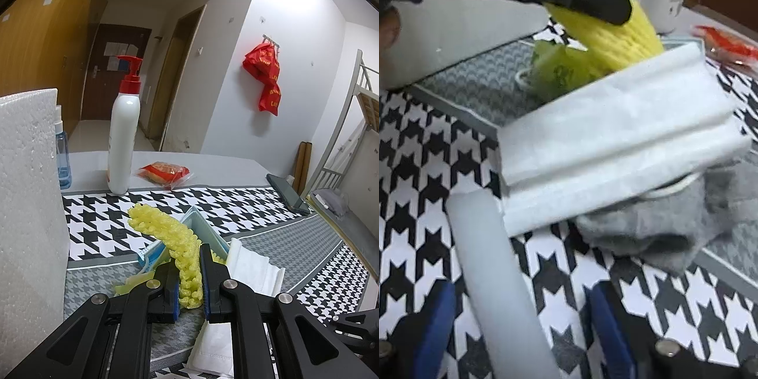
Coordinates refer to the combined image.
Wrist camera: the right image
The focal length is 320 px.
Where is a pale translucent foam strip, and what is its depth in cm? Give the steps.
Location: (507, 303)
Edge pixels: (479, 326), (534, 305)
Span in pixels = √((534 − 479)² + (326 − 305)²) = 59 px
True span ≈ 2.3 cm
Depth = focal length × true span ÷ span in pixels = 320 × 2.3 ÷ 59 = 12.5 cm
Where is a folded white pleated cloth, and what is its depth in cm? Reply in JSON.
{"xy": [620, 137], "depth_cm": 12.7}
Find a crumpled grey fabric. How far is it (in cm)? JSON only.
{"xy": [673, 225], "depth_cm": 11.7}
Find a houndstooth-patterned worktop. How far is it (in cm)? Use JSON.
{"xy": [756, 345], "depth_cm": 10.7}
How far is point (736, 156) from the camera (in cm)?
11.9
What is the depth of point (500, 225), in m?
0.14
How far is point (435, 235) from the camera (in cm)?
14.4
